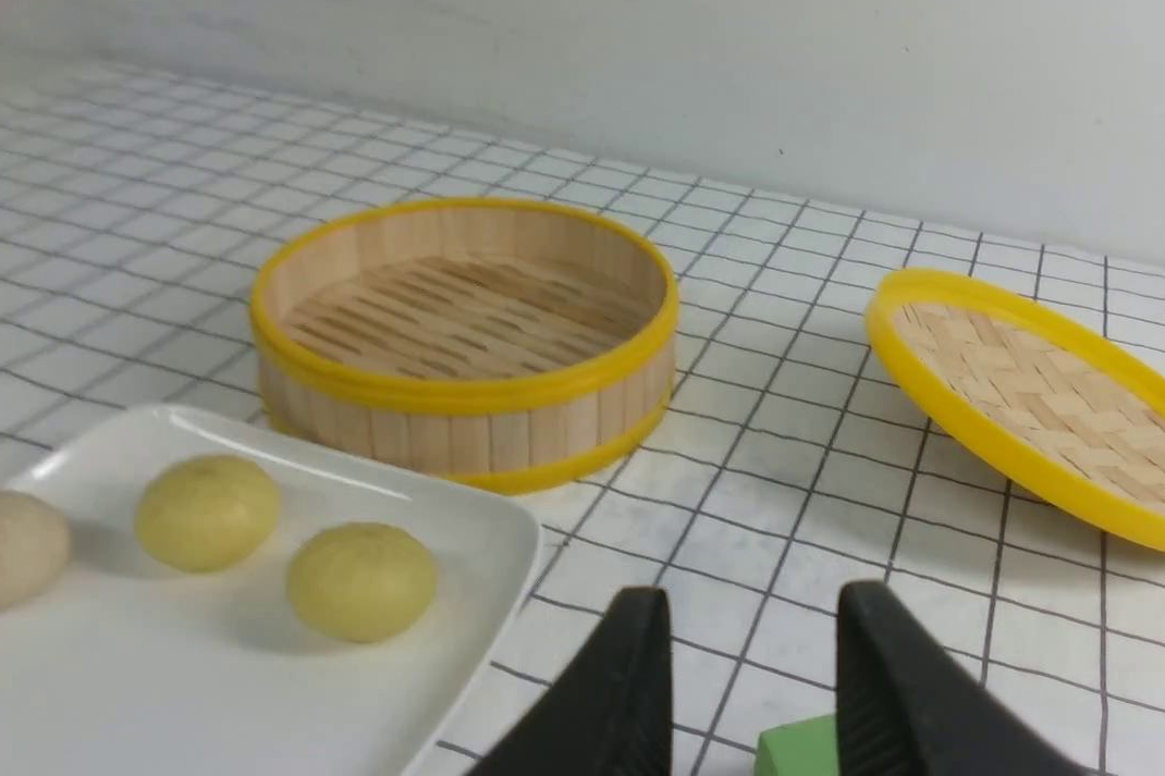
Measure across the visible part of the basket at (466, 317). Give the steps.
True size ≈ 20.4 cm
Edges: (253, 334), (673, 353)
Size in the image = √((673 - 253)² + (353 - 334)²) = 420 px
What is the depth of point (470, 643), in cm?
38.8
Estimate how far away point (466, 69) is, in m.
0.877
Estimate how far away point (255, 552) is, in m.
0.426
